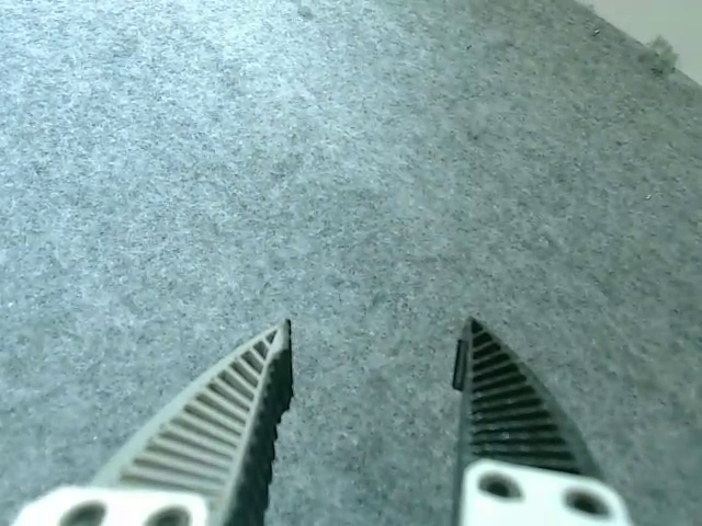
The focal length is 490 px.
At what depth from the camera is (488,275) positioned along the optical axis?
0.23 m

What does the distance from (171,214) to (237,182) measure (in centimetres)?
3.4

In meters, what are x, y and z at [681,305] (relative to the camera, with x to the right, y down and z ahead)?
(0.160, 0.016, 0.239)

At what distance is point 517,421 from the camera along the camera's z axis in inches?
3.74

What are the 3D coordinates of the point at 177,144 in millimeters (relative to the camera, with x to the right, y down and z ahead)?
(-84, -62, 240)

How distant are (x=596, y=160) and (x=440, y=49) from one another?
11.7 cm

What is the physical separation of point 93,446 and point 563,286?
206mm

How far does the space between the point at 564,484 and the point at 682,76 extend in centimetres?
36.9

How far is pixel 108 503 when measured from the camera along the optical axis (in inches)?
2.86

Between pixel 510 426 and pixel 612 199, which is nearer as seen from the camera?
pixel 510 426

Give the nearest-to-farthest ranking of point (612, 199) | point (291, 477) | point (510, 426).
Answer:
point (510, 426)
point (291, 477)
point (612, 199)

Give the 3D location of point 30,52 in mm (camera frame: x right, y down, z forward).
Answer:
(-166, -114, 256)

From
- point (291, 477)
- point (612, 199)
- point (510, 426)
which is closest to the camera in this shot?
point (510, 426)

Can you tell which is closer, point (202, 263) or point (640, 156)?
point (202, 263)

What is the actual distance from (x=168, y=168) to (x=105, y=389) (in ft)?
0.34

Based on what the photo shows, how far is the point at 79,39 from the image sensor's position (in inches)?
10.44

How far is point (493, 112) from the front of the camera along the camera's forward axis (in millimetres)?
289

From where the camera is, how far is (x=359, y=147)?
0.26 metres

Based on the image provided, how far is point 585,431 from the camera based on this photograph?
0.20 m

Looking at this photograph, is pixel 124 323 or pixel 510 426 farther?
pixel 124 323

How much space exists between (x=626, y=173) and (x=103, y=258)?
275 millimetres

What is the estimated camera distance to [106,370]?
7.27 inches

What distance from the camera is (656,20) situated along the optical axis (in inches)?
14.00
